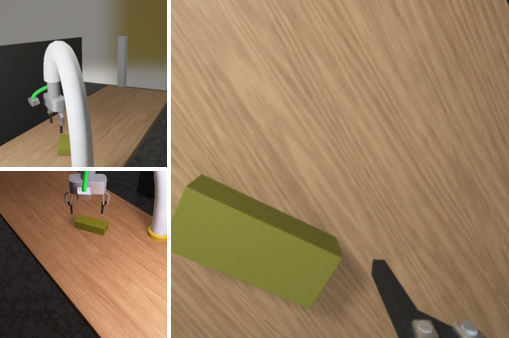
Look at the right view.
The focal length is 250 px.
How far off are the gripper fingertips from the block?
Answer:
Approx. 6.3 centimetres
